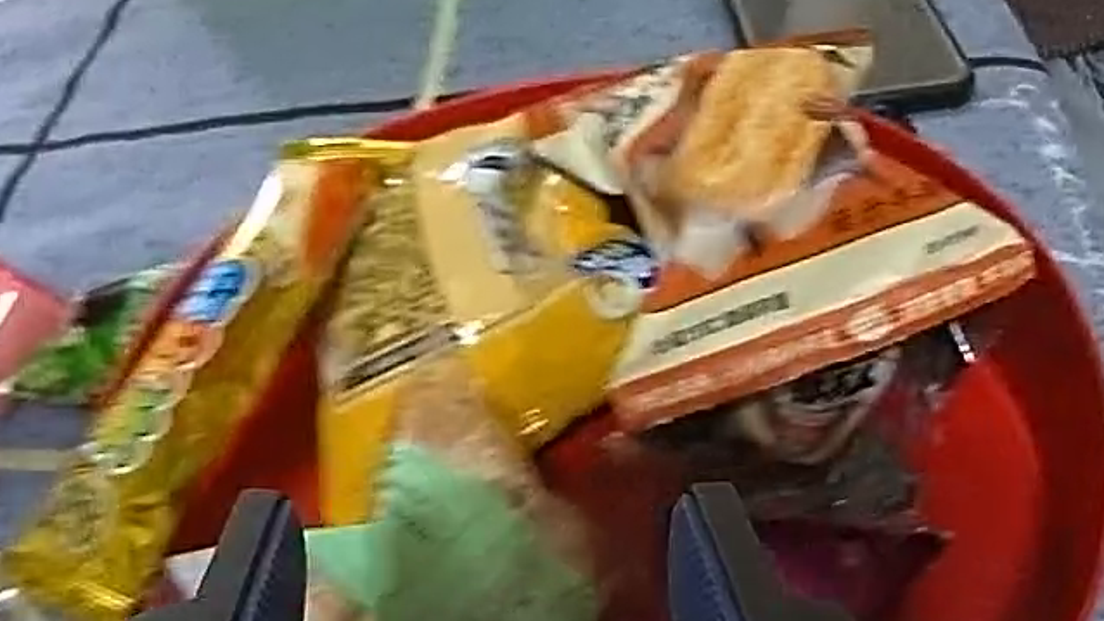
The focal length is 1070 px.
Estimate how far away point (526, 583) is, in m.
0.175
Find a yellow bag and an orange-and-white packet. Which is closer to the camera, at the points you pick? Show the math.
Yellow bag: pixel (469, 291), depth ~ 22.7 cm
Orange-and-white packet: pixel (815, 274), depth ~ 19.4 cm
Depths: 19.4 < 22.7
Answer: orange-and-white packet
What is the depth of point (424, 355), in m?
0.224
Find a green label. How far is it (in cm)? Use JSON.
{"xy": [469, 602], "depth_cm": 17.1}
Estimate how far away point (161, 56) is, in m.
0.437
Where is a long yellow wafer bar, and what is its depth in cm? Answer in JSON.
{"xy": [175, 412], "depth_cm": 19.5}
